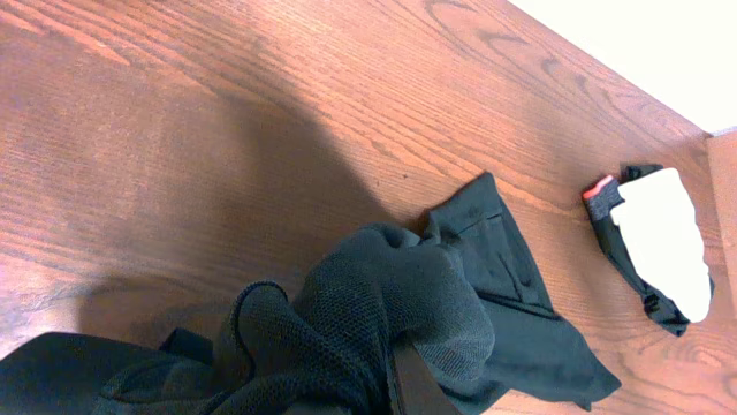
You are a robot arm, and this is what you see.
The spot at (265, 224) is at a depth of 34.9 cm.
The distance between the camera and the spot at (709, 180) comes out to 82.4 cm.
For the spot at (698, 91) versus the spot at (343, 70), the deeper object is the spot at (698, 91).
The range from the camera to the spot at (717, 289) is 73.1 cm.
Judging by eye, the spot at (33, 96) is 28.7 cm from the camera.
